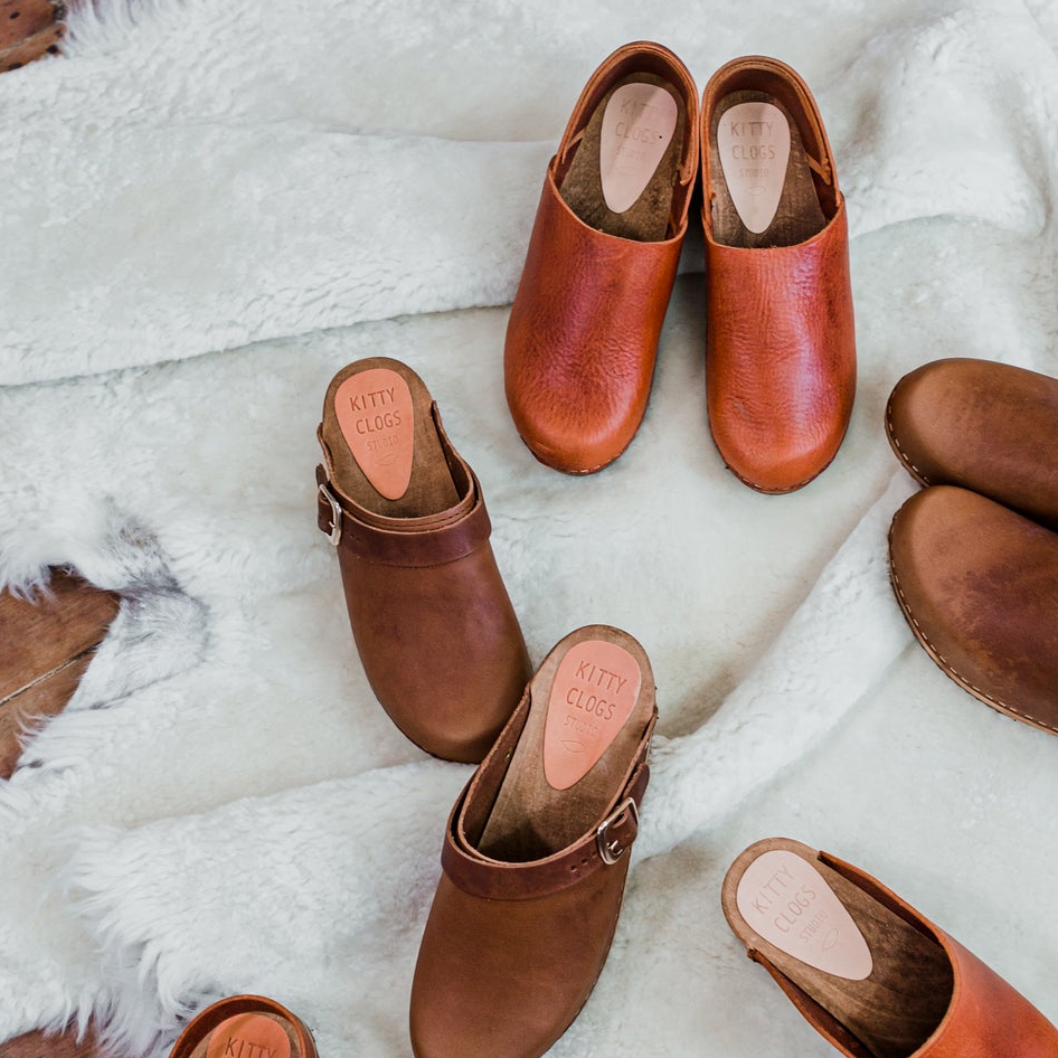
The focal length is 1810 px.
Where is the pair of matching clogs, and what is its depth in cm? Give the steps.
Pixel: (488, 719)
Edge pixels: (393, 365), (557, 1035)
Span in the image = sqrt((557 - 393)^2 + (1035 - 365)^2) = 690 px
Real span: about 33.9 cm
Distance from the camera = focal length * real span / span in the image = 1810 * 33.9 / 690 = 88.9 cm
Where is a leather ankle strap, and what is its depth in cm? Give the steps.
Pixel: (555, 865)
Edge pixels: (454, 885), (638, 813)
Span in the image = sqrt((638 - 454)^2 + (885 - 813)^2) = 198 px
Real span: about 9.1 cm
Distance from the camera = focal length * real span / span in the image = 1810 * 9.1 / 198 = 83.2 cm
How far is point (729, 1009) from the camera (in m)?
0.921
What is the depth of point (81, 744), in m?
0.950
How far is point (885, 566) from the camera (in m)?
0.945
